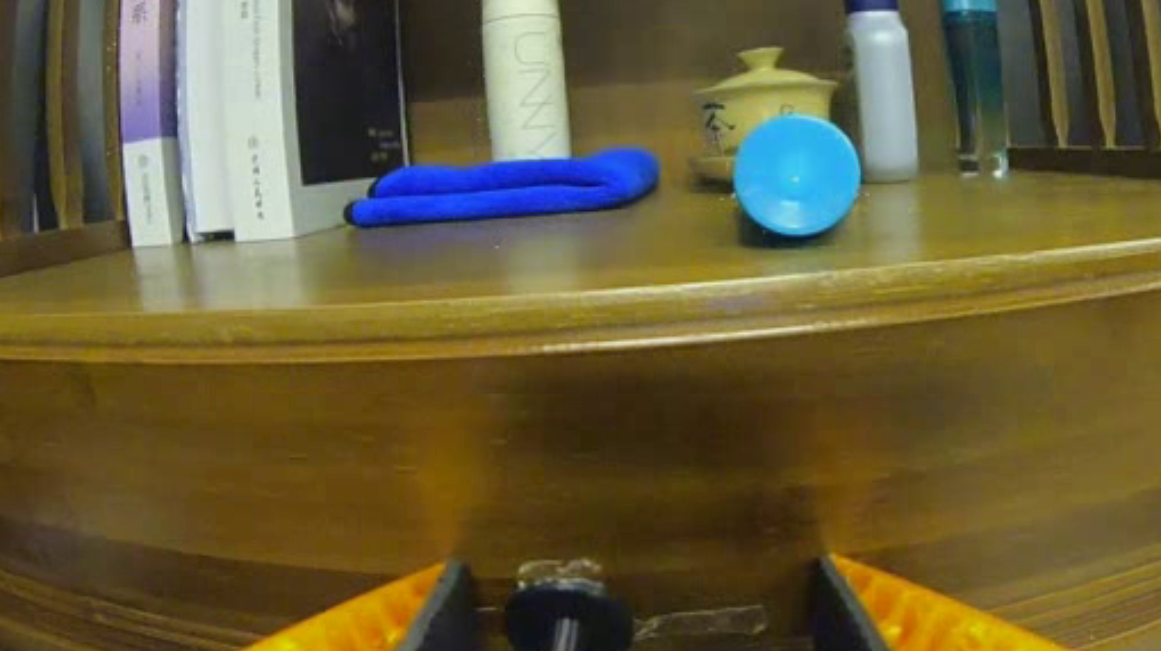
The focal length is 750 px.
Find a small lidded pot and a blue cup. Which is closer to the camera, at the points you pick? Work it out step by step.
Small lidded pot: at (763, 92), depth ≈ 36.0 cm
Blue cup: at (795, 174), depth ≈ 17.7 cm
Comparison: 17.7 < 36.0
Closer to the camera: blue cup
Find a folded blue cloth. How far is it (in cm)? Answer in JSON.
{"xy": [508, 187], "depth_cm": 34.6}
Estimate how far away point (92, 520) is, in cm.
14.4
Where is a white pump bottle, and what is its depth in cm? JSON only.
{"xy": [522, 37], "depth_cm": 38.0}
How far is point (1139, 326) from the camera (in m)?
0.131
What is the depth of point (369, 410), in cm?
13.7
